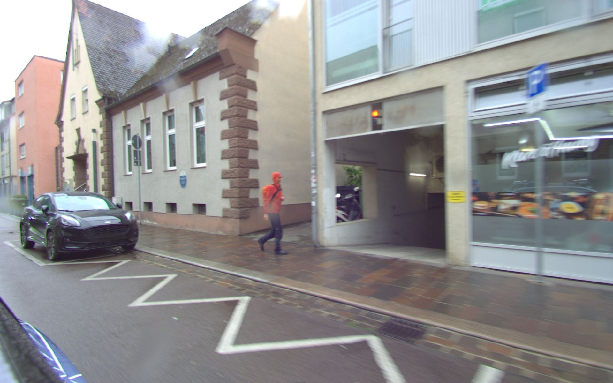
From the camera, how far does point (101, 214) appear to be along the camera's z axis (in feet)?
23.7

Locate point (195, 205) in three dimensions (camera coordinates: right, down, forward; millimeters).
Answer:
(-3845, 519, 11566)

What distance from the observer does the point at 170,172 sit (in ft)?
40.7

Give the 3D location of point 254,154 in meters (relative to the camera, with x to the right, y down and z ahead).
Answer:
(-1.51, -1.12, 10.25)

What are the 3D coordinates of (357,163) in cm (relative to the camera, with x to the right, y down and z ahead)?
(156, -73, 895)

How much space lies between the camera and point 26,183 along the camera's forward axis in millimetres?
27579

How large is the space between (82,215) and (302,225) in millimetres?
6489

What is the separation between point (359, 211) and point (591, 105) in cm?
596

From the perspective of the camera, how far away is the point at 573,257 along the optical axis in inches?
182

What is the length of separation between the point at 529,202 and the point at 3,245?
12928 millimetres

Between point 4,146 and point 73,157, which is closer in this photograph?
point 73,157

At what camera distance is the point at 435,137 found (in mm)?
12501

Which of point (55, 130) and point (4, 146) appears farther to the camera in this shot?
point (4, 146)

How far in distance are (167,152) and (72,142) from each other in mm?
11035

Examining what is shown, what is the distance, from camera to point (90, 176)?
57.6 ft

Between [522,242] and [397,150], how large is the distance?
6.02m

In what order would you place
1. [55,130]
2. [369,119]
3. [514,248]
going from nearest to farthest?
[514,248] → [369,119] → [55,130]

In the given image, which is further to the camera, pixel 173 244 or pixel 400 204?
pixel 173 244

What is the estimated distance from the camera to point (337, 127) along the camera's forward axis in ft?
24.1

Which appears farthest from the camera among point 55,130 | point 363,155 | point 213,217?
point 55,130

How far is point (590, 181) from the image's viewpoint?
4.50 meters

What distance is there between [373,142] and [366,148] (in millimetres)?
460

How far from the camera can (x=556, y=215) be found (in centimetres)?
470
